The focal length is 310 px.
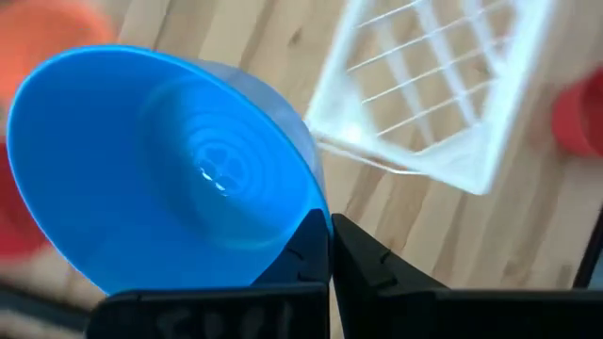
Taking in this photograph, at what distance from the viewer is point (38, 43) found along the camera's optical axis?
0.324 m

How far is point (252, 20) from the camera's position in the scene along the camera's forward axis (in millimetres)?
345

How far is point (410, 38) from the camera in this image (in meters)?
0.362

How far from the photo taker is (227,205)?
14.5 cm

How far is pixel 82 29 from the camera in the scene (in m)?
0.329

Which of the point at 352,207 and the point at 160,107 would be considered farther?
the point at 352,207

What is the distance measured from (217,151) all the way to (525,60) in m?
0.415

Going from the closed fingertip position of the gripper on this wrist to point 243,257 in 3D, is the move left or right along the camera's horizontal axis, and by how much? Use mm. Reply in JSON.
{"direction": "left", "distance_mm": 38}

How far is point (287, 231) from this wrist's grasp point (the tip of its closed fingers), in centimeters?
3.6

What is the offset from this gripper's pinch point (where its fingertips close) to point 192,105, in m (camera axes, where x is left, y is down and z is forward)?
(0.056, -0.047, 0.016)

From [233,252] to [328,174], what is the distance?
0.224 metres

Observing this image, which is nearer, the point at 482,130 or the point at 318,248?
the point at 318,248

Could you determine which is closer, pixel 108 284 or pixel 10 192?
pixel 108 284

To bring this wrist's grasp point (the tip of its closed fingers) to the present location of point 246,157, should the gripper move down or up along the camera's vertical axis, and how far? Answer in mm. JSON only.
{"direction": "up", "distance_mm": 26}

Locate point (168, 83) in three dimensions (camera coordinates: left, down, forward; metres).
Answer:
(0.053, -0.035, 0.119)

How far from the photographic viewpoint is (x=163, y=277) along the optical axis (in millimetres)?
133

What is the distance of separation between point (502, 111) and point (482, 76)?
50mm

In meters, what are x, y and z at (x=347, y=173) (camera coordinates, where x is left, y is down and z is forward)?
(-0.051, 0.001, 0.359)

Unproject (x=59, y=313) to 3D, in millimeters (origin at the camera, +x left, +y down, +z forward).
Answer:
(265, 152, 327)

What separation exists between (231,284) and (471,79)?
0.372 metres

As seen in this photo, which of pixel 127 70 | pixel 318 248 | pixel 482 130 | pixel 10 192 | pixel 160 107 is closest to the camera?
pixel 318 248

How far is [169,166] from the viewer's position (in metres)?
0.141

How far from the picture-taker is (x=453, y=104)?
1.210ft

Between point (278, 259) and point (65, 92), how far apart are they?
0.092 m

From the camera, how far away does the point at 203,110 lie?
0.418 feet

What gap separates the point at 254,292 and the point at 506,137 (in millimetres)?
431

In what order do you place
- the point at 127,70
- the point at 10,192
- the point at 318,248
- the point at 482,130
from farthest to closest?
1. the point at 482,130
2. the point at 10,192
3. the point at 127,70
4. the point at 318,248
